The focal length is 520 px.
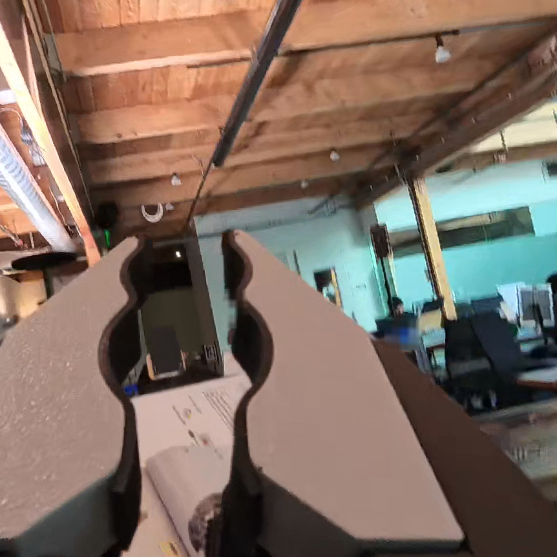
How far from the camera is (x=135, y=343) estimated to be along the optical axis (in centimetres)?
10.3

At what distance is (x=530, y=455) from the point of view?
0.625 m

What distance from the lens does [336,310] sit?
4.15 inches

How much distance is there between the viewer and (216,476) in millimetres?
472

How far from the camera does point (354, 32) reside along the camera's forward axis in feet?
13.109

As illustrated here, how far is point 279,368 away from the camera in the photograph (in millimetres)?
89

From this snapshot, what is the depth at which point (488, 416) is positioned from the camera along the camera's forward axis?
0.673 m

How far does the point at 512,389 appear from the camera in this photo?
3.271 metres

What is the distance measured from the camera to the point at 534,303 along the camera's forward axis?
4.399 meters
